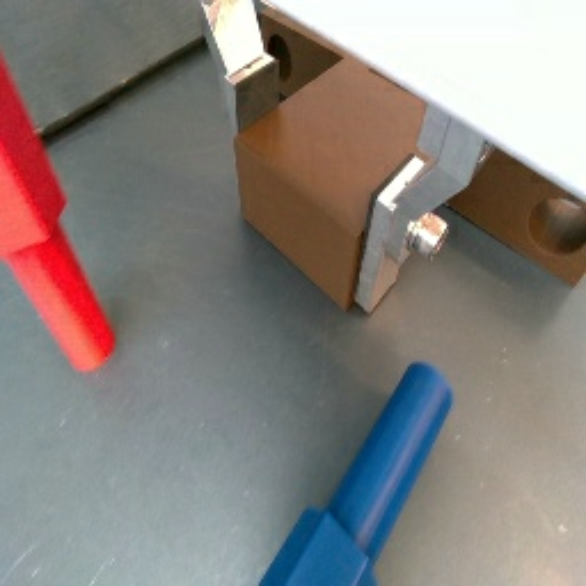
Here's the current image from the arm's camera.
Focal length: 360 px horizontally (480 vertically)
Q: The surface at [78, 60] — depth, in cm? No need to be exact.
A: It's about 20 centimetres away.
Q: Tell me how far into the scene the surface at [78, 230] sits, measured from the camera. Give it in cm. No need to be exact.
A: The surface at [78, 230] sits about 16 centimetres away.
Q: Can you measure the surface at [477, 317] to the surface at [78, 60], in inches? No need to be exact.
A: Roughly 9 inches.
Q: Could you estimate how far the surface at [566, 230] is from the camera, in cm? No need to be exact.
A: Around 17 centimetres.
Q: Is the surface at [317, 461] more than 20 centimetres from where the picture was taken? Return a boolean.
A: False
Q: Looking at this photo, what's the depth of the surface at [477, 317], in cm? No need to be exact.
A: Roughly 13 centimetres.
